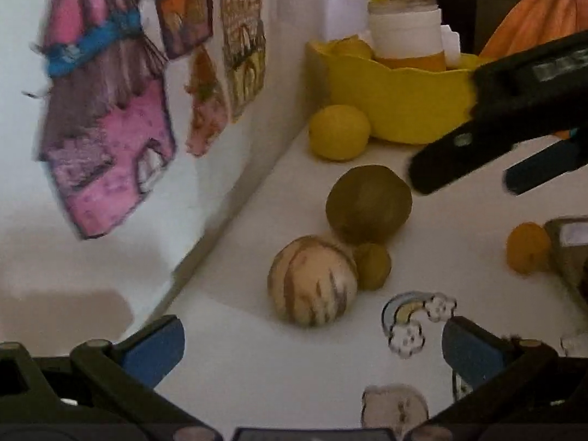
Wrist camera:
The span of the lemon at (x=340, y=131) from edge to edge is 6.4 cm.
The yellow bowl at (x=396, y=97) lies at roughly 38.6 cm from the camera.
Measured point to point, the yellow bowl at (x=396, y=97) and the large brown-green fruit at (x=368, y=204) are 16.8 cm apart.
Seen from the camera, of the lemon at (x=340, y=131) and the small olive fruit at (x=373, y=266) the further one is the lemon.
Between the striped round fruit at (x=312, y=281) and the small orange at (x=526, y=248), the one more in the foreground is the striped round fruit.
